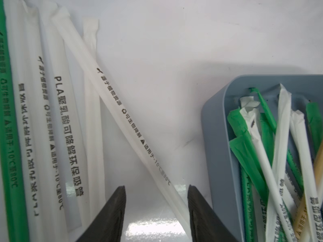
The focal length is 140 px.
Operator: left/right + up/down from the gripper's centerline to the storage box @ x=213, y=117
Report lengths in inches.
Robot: Right by 2 inches / up by 1 inch.
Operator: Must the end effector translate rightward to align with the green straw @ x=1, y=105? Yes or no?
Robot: No.
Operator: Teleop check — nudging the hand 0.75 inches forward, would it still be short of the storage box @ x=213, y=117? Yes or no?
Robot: Yes.
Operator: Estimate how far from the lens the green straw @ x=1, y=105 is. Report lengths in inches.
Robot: 4 inches.
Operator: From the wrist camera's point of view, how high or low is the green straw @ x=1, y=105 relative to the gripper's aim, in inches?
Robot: Up by 2 inches.
